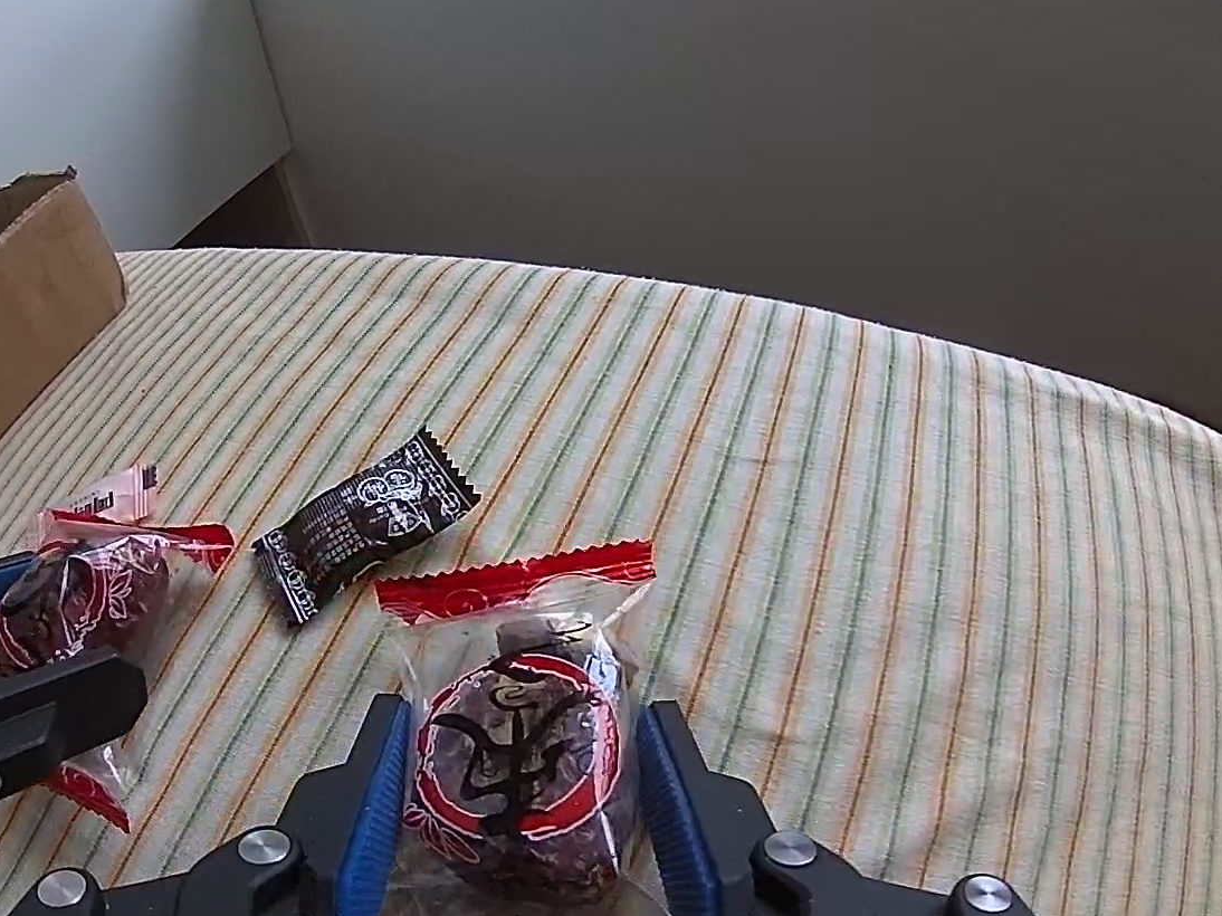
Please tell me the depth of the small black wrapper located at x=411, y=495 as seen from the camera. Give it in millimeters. around 151mm
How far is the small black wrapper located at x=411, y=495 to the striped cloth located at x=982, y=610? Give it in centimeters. around 12.9cm
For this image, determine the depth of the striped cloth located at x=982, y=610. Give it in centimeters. around 12.4cm
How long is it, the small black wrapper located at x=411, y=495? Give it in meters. around 0.050m
